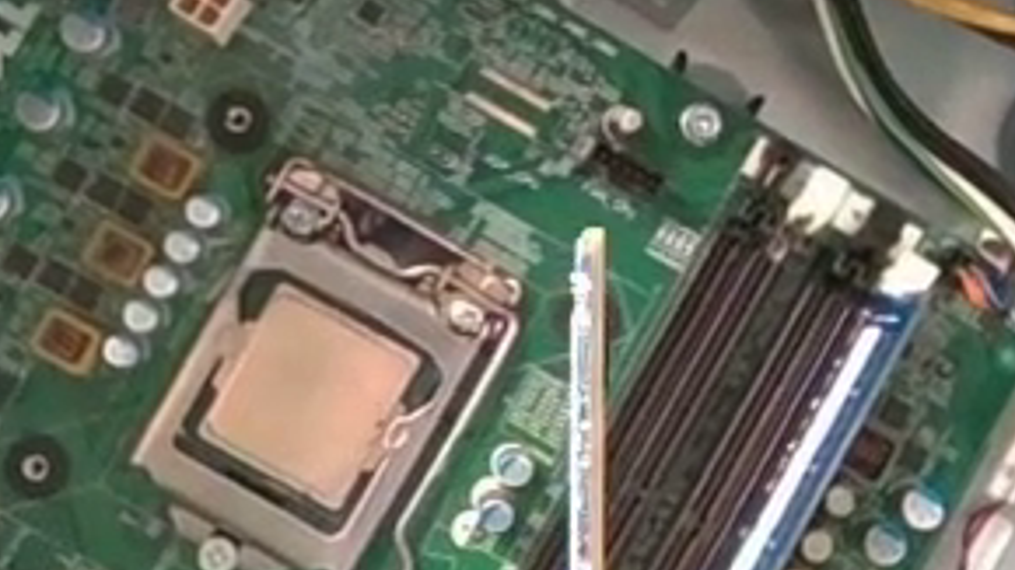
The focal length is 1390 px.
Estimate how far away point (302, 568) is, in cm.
25.8
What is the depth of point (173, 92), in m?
0.262
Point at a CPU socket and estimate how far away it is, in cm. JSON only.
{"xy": [348, 354], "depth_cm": 25.7}
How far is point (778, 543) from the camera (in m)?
0.235
